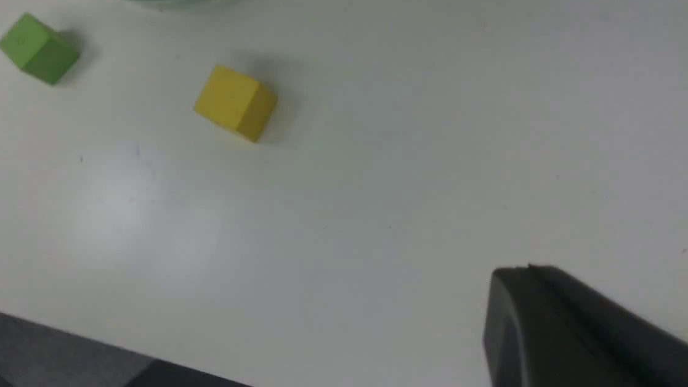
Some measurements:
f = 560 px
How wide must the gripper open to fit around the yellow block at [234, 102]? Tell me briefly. The real-world width of the yellow block at [234, 102] is close to 1.9 in.
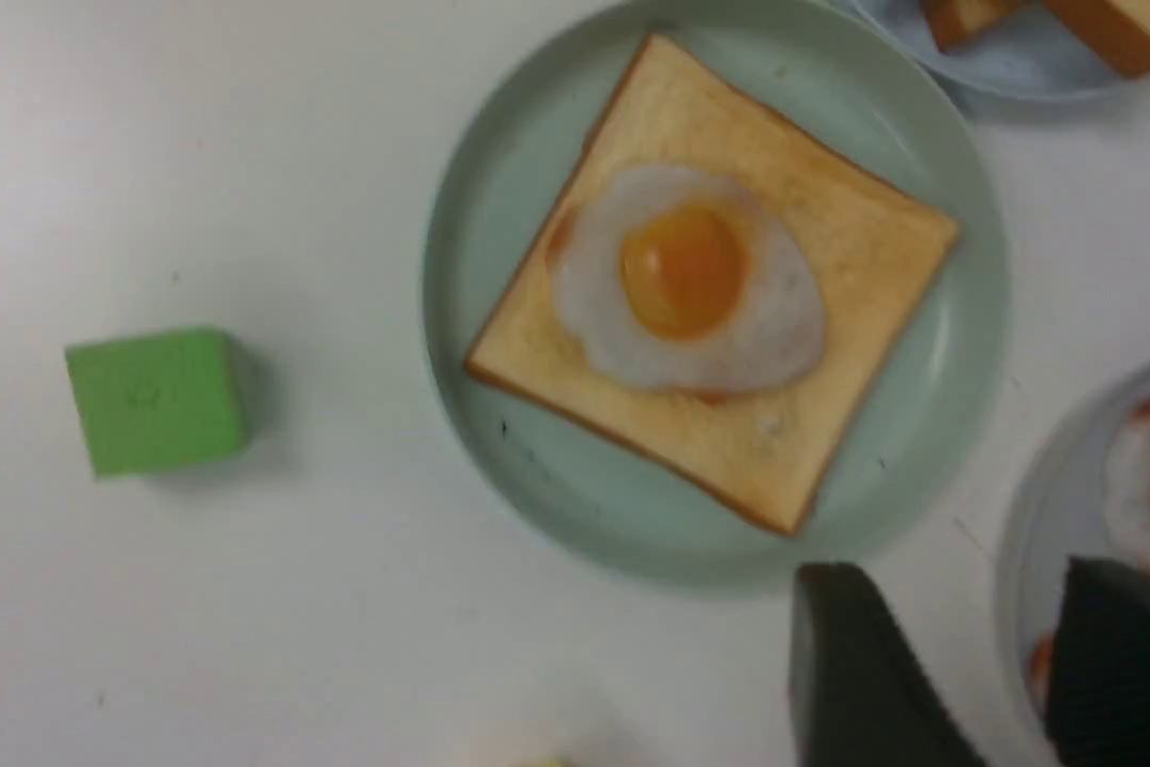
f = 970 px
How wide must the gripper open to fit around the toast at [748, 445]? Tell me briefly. The real-world width of the toast at [748, 445] is close to 4.4 in.
